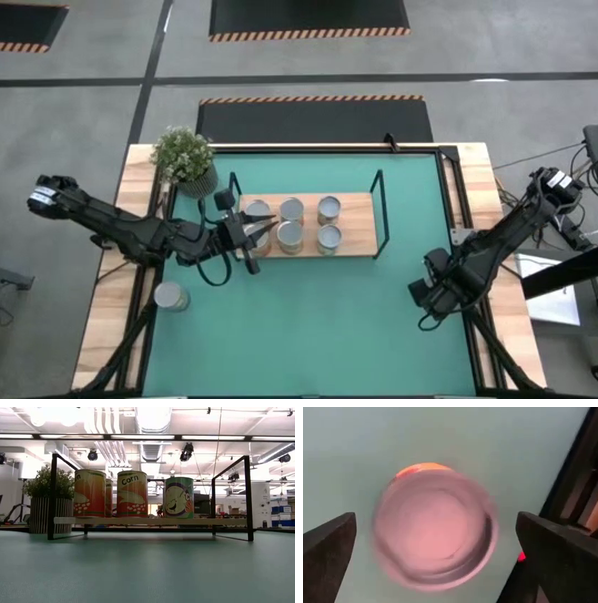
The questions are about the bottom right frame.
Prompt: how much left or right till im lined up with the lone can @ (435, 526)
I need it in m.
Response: 0.003 meters left

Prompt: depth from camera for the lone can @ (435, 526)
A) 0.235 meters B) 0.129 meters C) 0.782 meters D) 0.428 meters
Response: B

